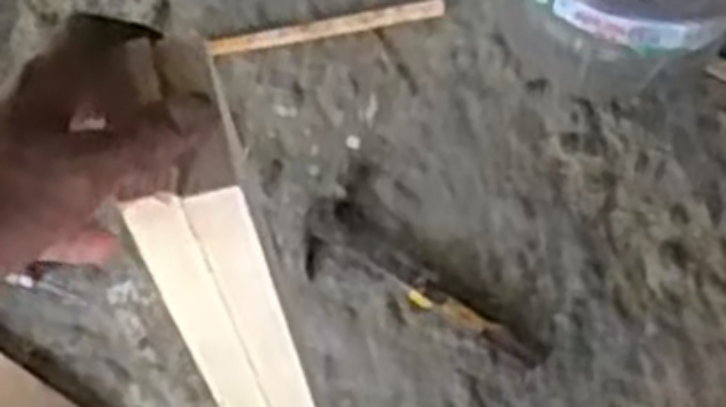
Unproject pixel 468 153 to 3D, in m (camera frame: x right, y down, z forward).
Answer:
(0.107, -0.051, 1.412)

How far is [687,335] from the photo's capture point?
1.357m

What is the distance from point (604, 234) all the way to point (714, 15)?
0.244 meters

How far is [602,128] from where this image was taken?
1425 mm

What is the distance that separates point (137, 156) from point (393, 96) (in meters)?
0.986

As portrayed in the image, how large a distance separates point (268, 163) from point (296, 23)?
15.7 centimetres

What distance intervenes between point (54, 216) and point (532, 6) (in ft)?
3.183

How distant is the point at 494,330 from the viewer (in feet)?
4.432

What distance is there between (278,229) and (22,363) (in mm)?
273

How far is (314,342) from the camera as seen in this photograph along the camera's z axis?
4.366ft

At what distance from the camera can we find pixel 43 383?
4.248ft

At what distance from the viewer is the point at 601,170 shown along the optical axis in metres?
1.409

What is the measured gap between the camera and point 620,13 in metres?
1.259

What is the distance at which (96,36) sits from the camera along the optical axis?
19.58 inches

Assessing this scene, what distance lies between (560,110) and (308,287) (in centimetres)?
32.1

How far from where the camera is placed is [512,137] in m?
1.416

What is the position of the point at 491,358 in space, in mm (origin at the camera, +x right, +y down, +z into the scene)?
(123, 148, 1342)

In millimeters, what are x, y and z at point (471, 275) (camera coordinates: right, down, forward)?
(107, 70, 1368)
